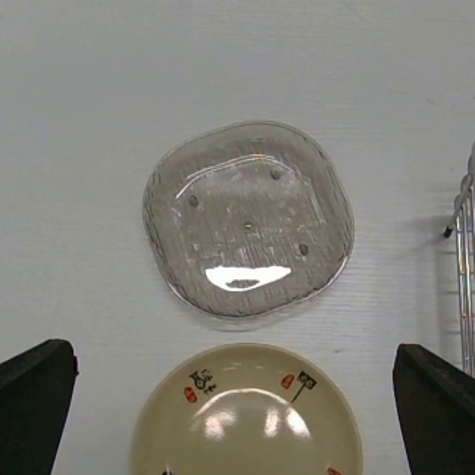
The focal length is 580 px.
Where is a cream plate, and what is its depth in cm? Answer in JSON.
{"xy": [247, 455], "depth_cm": 38.9}
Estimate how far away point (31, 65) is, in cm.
46.4
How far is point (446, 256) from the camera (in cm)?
42.9
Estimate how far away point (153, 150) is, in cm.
44.7
